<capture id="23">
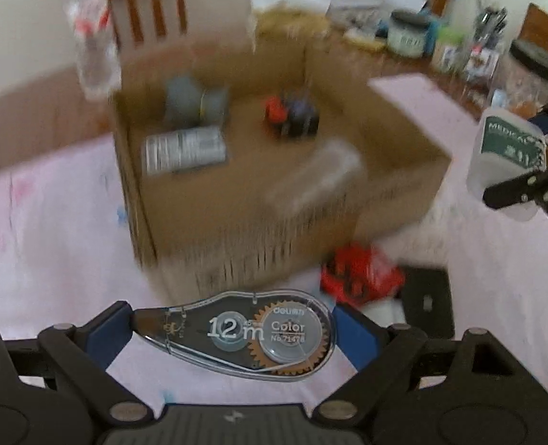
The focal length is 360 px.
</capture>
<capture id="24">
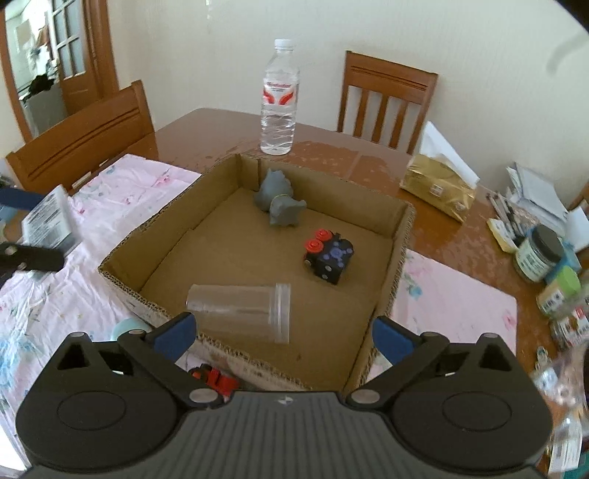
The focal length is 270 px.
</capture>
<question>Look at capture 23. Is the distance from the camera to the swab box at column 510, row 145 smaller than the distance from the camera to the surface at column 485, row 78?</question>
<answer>yes</answer>
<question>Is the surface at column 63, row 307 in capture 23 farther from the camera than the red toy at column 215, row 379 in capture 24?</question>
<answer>yes</answer>
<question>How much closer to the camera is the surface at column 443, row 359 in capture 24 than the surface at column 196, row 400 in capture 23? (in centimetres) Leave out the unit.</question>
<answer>14.2</answer>
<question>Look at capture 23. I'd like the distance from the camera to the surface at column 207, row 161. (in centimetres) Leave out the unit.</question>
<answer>33.4</answer>
